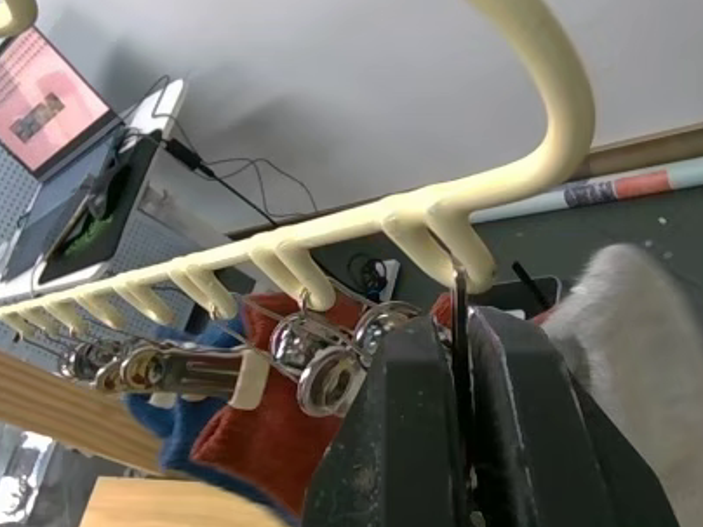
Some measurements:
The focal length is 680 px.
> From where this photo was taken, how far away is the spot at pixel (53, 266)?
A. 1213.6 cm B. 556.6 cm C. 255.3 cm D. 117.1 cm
D. 117.1 cm
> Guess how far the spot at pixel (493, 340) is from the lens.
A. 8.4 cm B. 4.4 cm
A. 8.4 cm
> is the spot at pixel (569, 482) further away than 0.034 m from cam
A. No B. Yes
B. Yes
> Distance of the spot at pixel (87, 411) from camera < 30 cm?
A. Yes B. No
B. No
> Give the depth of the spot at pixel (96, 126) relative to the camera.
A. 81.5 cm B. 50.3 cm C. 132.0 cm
C. 132.0 cm
